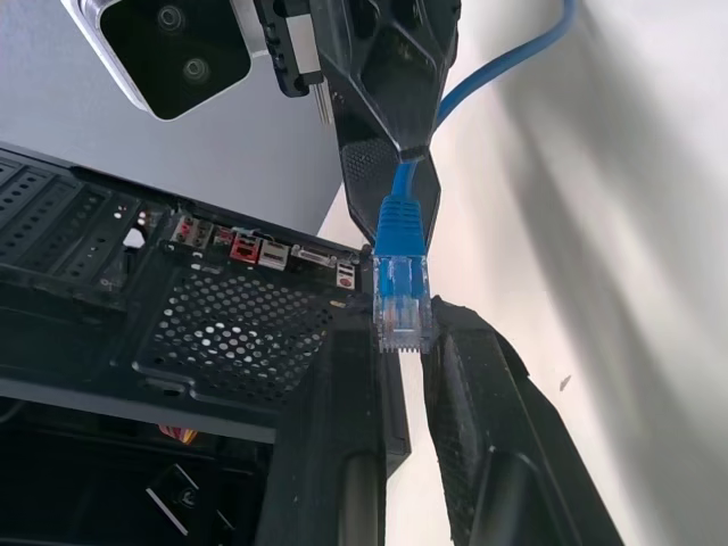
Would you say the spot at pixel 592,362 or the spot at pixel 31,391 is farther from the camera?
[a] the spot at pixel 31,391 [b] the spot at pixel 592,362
a
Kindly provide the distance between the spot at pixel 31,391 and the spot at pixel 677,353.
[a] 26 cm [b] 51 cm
a
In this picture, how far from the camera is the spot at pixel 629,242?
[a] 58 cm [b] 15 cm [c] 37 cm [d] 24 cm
b
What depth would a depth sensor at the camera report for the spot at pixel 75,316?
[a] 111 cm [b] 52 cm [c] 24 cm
c
